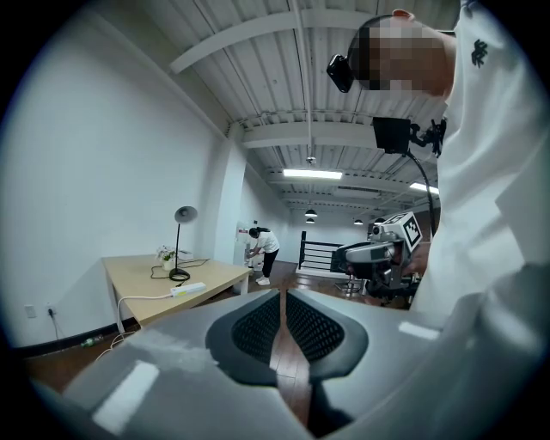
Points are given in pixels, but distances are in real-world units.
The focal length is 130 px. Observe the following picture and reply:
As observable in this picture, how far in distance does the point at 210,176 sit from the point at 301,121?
167.1cm

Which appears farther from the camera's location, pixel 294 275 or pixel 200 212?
pixel 294 275

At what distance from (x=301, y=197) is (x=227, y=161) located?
3.229 metres

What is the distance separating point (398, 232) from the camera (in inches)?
8.06

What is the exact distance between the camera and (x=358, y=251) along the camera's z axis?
205 millimetres

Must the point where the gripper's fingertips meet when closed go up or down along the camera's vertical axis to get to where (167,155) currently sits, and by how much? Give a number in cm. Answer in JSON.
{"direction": "up", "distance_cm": 79.8}

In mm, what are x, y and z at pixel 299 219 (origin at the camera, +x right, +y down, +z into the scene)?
(850, -97, 4871)

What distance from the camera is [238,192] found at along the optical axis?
211.9 cm

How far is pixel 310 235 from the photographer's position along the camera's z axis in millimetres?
4668

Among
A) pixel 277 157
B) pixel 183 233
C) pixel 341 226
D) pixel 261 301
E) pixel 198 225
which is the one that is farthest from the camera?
pixel 341 226

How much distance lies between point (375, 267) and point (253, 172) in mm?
3149

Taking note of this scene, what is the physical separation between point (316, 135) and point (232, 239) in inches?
81.50

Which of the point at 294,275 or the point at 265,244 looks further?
the point at 294,275

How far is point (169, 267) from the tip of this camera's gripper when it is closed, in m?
1.094

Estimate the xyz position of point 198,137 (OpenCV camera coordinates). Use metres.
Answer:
(-1.077, -1.164, 1.425)

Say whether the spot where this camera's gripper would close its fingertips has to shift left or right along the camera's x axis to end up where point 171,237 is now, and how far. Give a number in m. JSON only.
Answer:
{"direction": "left", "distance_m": 1.234}

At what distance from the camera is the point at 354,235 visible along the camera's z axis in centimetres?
439.6

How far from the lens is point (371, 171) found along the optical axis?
8.642 feet

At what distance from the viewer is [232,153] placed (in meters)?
1.833

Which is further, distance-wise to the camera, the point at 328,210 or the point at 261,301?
the point at 328,210

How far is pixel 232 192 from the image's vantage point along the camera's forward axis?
6.461 feet

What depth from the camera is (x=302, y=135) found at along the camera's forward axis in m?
1.702

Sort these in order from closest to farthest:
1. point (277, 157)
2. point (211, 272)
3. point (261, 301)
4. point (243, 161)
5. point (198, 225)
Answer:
point (261, 301), point (211, 272), point (198, 225), point (243, 161), point (277, 157)

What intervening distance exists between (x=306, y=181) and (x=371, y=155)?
172.2 centimetres

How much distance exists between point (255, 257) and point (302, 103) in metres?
2.959

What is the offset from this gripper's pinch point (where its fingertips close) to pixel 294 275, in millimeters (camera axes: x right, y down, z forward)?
(447, 1356, 3159)

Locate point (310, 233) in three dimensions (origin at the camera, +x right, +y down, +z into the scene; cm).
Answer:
(124.1, 41.4, 470.0)
